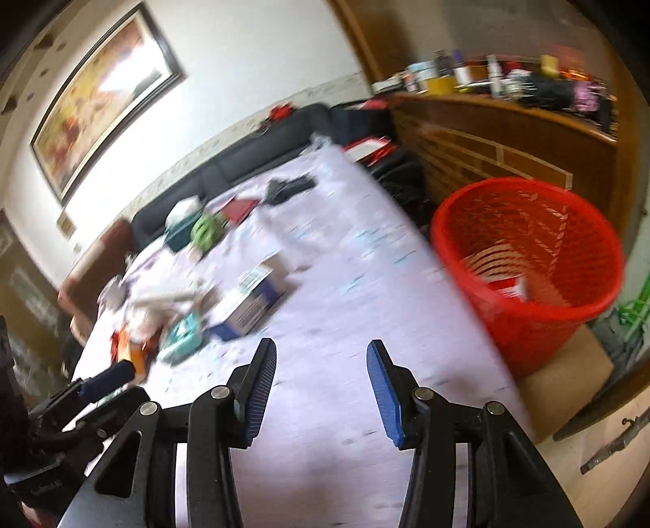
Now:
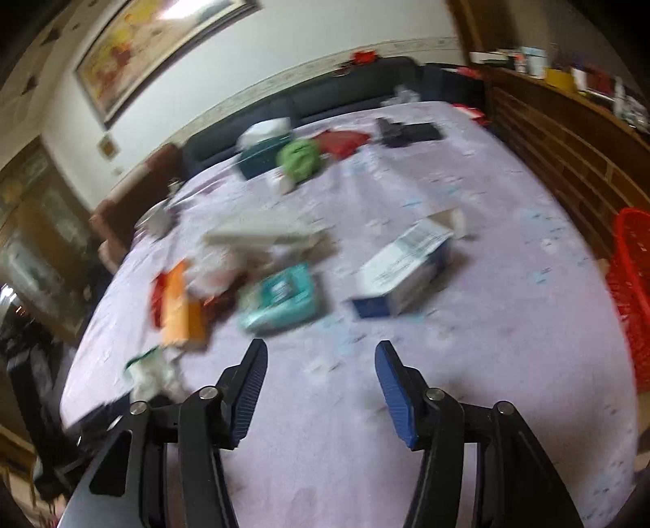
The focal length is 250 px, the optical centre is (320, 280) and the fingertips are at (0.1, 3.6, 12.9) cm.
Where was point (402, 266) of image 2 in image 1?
[235, 303]
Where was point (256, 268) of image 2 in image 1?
[168, 320]
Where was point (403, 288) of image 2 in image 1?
[236, 317]
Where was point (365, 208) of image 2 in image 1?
[240, 264]
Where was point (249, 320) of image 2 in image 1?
[163, 354]
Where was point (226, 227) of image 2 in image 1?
[145, 295]
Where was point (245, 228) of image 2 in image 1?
[155, 294]
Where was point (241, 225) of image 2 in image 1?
[153, 292]
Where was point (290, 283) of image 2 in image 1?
[185, 326]
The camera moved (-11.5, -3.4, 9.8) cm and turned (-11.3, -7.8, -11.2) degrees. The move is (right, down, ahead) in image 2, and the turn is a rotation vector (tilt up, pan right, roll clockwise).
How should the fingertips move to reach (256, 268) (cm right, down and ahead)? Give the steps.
Match in image 1: (168, 320)
Lens distortion: too large to triangulate
Depth ≈ 24.4 cm
Right of the camera ≈ -6.4 cm
Down from the camera ≈ -1.2 cm
Offset = (right, down, depth) - fingertips = (-6.4, -1.2, 24.4) - (0.1, 3.6, 12.9) = (-6.5, -4.8, 11.5) cm
Between the fingers? no
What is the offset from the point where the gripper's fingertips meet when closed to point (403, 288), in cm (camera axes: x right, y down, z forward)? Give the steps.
Match in image 1: (236, 317)
Lens distortion: small
Without the rotation = (236, 317) rotated by (11.3, 7.8, 11.2) degrees = (272, 254)
Parallax in x = 272 - 403 = -131 px
Pixels from centre = 272 - 320 = -48 px
Depth = (focal length × move right - pixels from centre × move ahead) / parallax = (250 × (-11.5) - (-48) × 9.8) / (-131) = (-2875 - (-470.4)) / (-131) = -2404.6 / (-131) = 18.4 cm
Right of the camera ≈ 6.3 cm
Down from the camera ≈ 0.6 cm
Offset = (right, down, depth) - fingertips = (6.3, 0.6, 18.4) - (0.1, 3.6, 12.9) = (6.2, -3.0, 5.5) cm
Between the fingers? no
